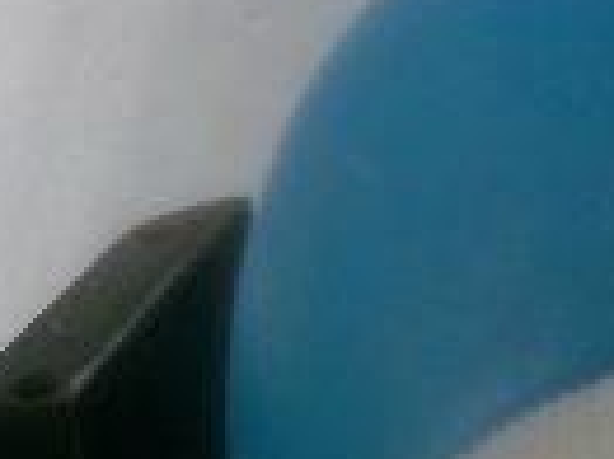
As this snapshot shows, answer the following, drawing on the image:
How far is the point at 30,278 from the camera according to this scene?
0.242 meters

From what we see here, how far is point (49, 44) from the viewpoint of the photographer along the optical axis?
22.8 centimetres

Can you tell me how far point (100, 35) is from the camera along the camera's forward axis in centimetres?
22.4

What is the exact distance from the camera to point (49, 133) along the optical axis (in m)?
0.233

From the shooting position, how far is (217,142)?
22.4 cm

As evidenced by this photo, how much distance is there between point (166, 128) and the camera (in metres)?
0.226

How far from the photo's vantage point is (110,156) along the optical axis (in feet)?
0.757

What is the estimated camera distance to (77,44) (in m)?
0.226
